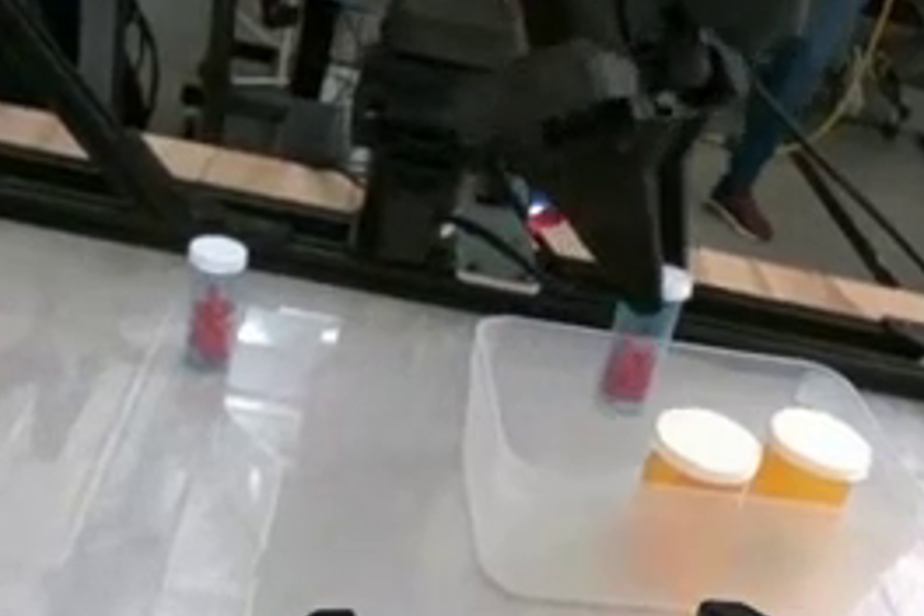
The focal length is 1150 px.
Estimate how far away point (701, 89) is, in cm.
41.2
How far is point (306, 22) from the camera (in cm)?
165.4
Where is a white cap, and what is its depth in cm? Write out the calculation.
Position in the image: (708, 446)
Endpoints: (658, 421), (758, 471)
Apparent size = √((758 - 658)² + (471 - 421)²) = 112 px
Physical size ≈ 4.4 cm
Depth = focal length · physical size / apparent size = 1150 · 4.4 / 112 = 45.2 cm
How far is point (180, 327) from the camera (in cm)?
58.2
